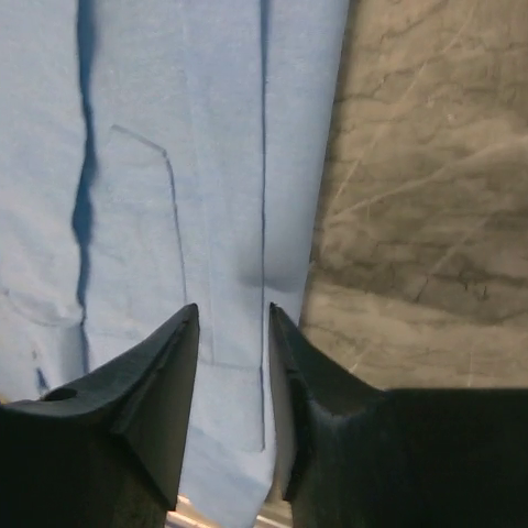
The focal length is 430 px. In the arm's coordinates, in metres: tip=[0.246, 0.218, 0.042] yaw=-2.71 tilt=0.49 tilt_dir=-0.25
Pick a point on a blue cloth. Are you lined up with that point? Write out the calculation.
Blue cloth: at (105, 162)
Spot straight below the gripper: (259, 276)
Error right in the image ≈ -0.062 m
Error up in the image ≈ 0.040 m
Image right, in the arm's axes = (cos(yaw), sin(yaw)) = (cos(-2.71), sin(-2.71)) = (-0.908, -0.418)
Image up, in the arm's axes = (-sin(yaw), cos(yaw)) = (0.418, -0.908)
Move = error right × image right + error up × image up = -0.062 × (-0.908, -0.418) + 0.040 × (0.418, -0.908) = (0.073, -0.010) m
Goal = tip + move = (0.246, 0.218) + (0.073, -0.010) = (0.319, 0.208) m
Distance to move = √(0.073² + (-0.010)²) = 0.074 m
Lined up (within 0.02 m)? 0.074 ≥ 0.02, so no
